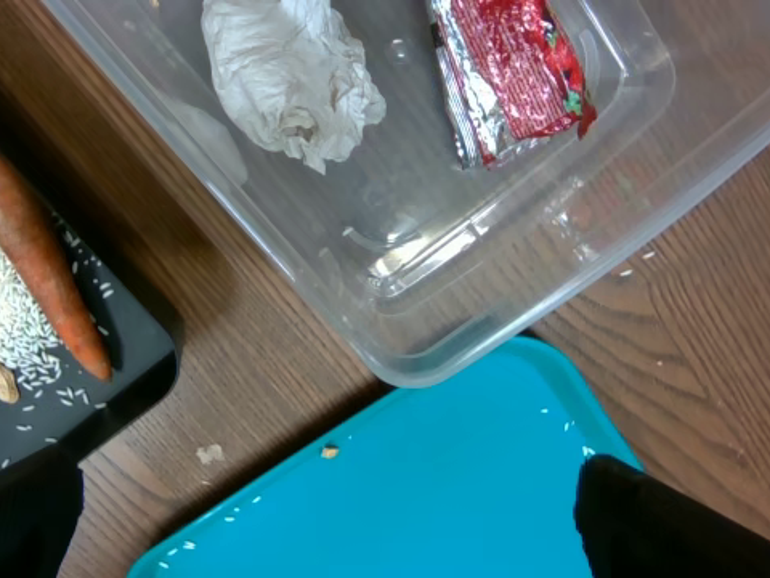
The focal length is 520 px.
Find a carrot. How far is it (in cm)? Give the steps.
Position in the image: (13, 215)
Edges: (21, 275), (60, 249)
Size in the image = √((60 - 21)² + (275 - 249)²) = 47 px
Actual size ≈ 2.1 cm
Distance = focal length × actual size / size in the image = 520 × 2.1 / 47 = 23.2 cm
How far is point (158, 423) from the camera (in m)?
0.297
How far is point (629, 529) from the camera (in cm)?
8.0
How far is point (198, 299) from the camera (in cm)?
27.8
